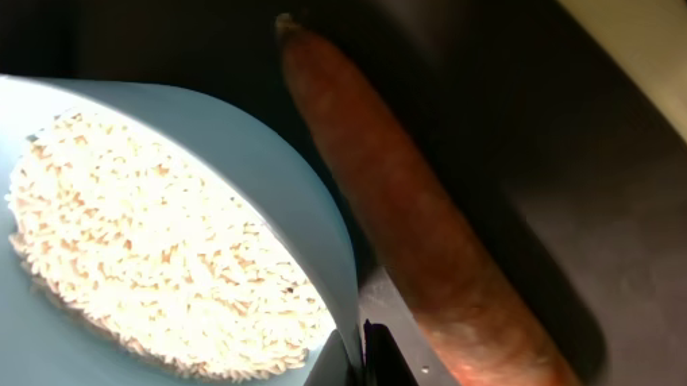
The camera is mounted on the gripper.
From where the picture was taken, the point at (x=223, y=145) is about 8.9 centimetres away.
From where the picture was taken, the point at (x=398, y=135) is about 9.4 centimetres away.
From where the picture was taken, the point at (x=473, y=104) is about 9.7 centimetres away.
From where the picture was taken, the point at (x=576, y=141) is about 9.5 centimetres away.
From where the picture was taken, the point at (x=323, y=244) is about 9.3 centimetres away.
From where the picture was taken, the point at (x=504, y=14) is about 8.8 centimetres away.
